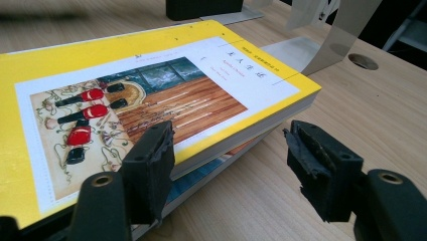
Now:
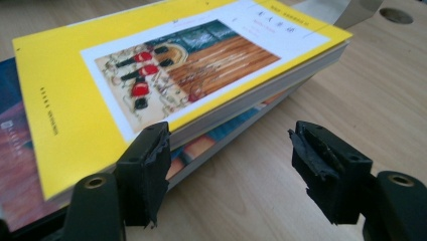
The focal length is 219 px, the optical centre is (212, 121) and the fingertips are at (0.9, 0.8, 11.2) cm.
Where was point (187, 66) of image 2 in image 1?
[143, 110]
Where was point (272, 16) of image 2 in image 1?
[243, 58]
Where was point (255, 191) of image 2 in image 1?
out of view
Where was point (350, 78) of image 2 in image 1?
[324, 121]
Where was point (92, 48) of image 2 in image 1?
[31, 81]
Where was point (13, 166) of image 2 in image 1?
out of view
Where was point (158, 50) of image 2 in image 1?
[112, 88]
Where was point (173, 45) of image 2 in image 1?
[131, 83]
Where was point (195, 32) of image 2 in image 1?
[158, 70]
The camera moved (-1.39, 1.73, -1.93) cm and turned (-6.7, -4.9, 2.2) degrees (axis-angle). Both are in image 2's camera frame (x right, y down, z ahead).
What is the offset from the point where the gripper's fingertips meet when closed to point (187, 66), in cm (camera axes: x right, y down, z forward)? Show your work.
Same point in image 1: (143, 110)
Lens distortion: small
With the camera's turn undone = (143, 110) rotated by (6.7, 4.9, -2.2) degrees = (162, 87)
Parallax in x = 162 - 187 = -25 px
Pixels from centre = 162 - 212 = -50 px
Depth = (focal length · move right - pixels from centre · move ahead) / parallax = (219 · (-1.39) - (-50) · (-1.93)) / (-25) = (-304.41 - 96.5) / (-25) = -400.91 / (-25) = 16.0 cm
Right of the camera = (x - centre x) · depth / focal length = (187 - 212) · 16.0 / 219 = -1.8 cm
Down from the camera = (y - centre y) · depth / focal length = (66 - 121) · 16.0 / 219 = -4.0 cm
From the fingertips = (right, down, depth) - fingertips = (-1.8, -4.0, 16.0) - (0.9, 0.8, 11.2) = (-2.7, -4.8, 4.8) cm
Would closing now pinch that exact spot? no
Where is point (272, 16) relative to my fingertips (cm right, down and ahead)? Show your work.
Same point in image 1: (243, 58)
Lens distortion: small
With the camera's turn undone = (243, 58) rotated by (6.7, 4.9, -2.2) degrees = (261, 26)
Parallax in x = 261 - 272 = -11 px
Pixels from centre = 261 - 212 = 49 px
Depth = (focal length · move right - pixels from centre · move ahead) / parallax = (219 · (-1.39) - 49 · (-1.93)) / (-11) = (-304.41 - (-94.57)) / (-11) = -209.84 / (-11) = 19.1 cm
Right of the camera = (x - centre x) · depth / focal length = (272 - 212) · 19.1 / 219 = 5.2 cm
Down from the camera = (y - centre y) · depth / focal length = (16 - 121) · 19.1 / 219 = -9.2 cm
From the fingertips = (right, down, depth) - fingertips = (5.2, -9.2, 19.1) - (0.9, 0.8, 11.2) = (4.3, -10.0, 7.9) cm
Would closing now pinch that exact spot? no
